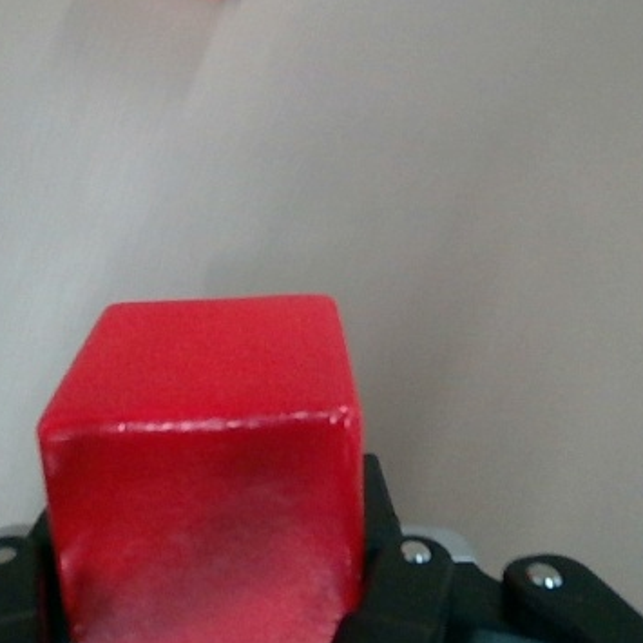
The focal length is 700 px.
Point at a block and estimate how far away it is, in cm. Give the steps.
Location: (201, 419)
Endpoints: (46, 477), (361, 471)
Apparent size = sqrt((361 - 46)^2 + (477 - 471)^2) = 315 px
Actual size ≈ 4.9 cm
Depth = focal length * actual size / apparent size = 700 * 4.9 / 315 = 10.9 cm
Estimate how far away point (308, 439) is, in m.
0.107
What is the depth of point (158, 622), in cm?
11.4
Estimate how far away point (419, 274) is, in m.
0.248
